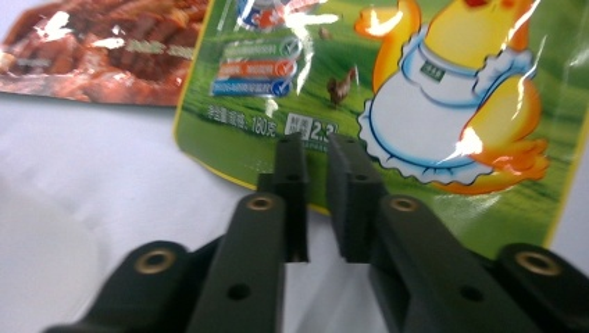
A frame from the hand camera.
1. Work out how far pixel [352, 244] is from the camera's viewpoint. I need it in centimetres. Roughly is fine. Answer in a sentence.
The depth of pixel [352, 244] is 8 cm.
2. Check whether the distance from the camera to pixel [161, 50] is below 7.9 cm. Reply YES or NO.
NO.
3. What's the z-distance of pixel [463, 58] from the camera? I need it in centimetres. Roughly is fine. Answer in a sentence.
Pixel [463, 58] appears at a camera distance of 10 cm.
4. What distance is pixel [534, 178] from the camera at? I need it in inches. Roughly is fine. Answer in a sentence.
The camera sees pixel [534, 178] at a depth of 4 in.
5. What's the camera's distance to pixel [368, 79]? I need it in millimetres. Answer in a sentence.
In camera coordinates, pixel [368, 79] has a depth of 111 mm.
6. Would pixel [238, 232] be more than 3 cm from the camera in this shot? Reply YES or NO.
YES.
